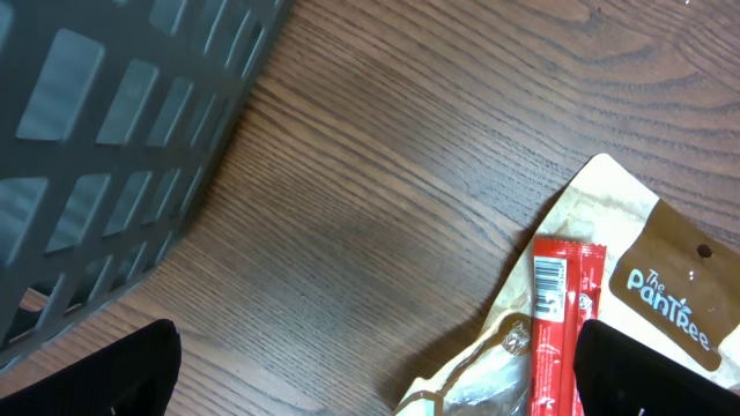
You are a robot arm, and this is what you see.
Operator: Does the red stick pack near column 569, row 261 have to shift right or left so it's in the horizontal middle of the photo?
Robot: Left.
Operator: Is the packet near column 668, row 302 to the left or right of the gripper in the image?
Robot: Right.
